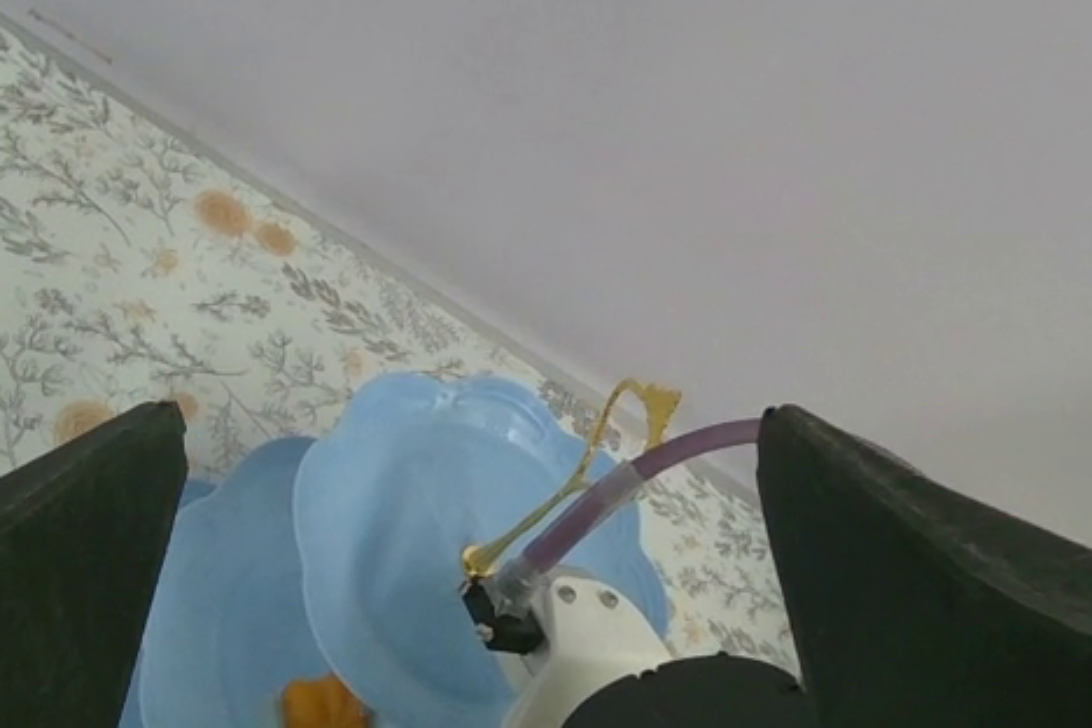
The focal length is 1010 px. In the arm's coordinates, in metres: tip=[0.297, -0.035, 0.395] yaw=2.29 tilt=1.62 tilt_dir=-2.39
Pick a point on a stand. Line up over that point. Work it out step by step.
Stand: pixel (425, 526)
Where the gripper would land: below the picture
Gap right in the picture: about 0.098 m
Gap up in the picture: about 0.109 m
Picture right, in the arm's axes = (cos(yaw), sin(yaw)) = (cos(2.29), sin(2.29)) = (-0.659, 0.752)
Picture up, in the arm's axes = (-sin(yaw), cos(yaw)) = (-0.752, -0.659)
Move = gap right * picture right + gap up * picture up = 0.098 * (-0.659, 0.752) + 0.109 * (-0.752, -0.659) = (-0.147, 0.002) m
Target = tip + move = (0.297, -0.035) + (-0.147, 0.002) = (0.150, -0.033) m
Length of the move = sqrt((-0.147)^2 + 0.002^2) = 0.147 m
Lined up already (within 0.02 m)? 0.147 >= 0.02, so no
